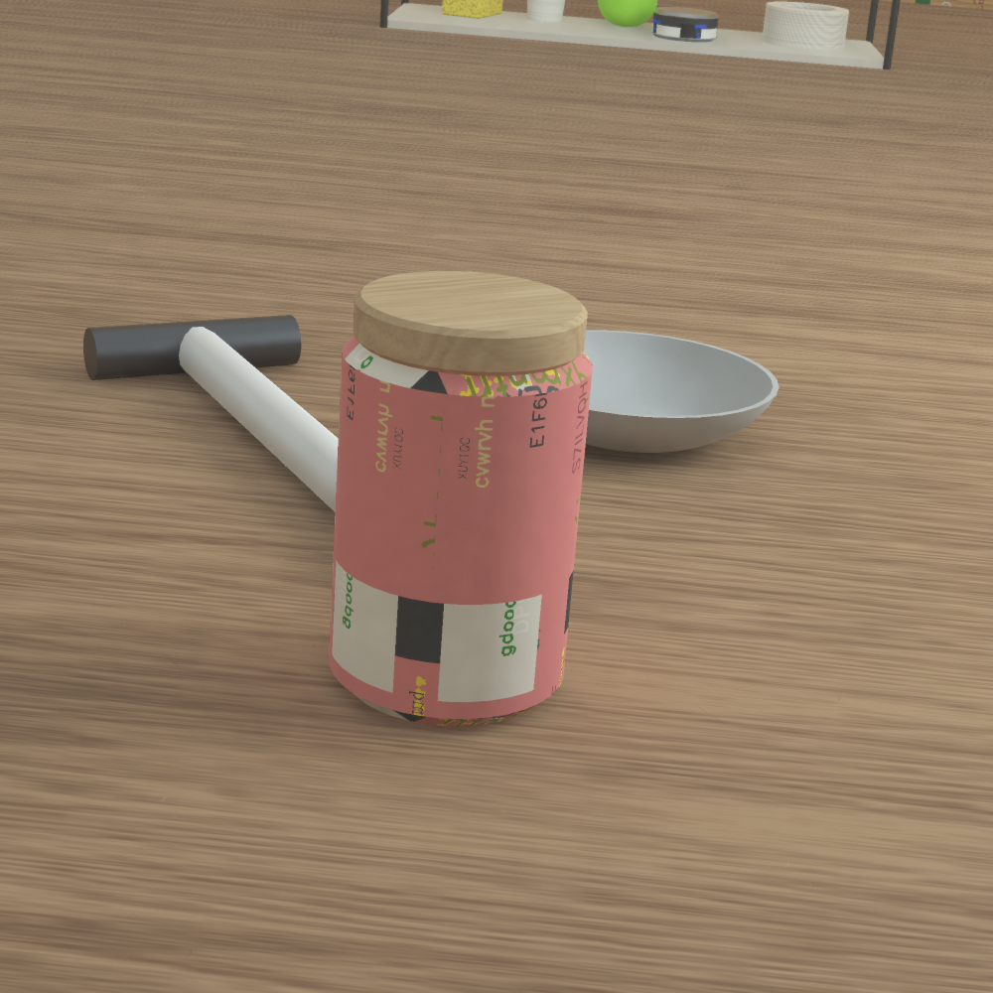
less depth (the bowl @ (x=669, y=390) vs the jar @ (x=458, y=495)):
the jar
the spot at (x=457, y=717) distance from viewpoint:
61.3 centimeters
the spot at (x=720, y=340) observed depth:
109.4 centimeters
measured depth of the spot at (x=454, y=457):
57.9 centimeters
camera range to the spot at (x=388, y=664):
61.1 centimeters
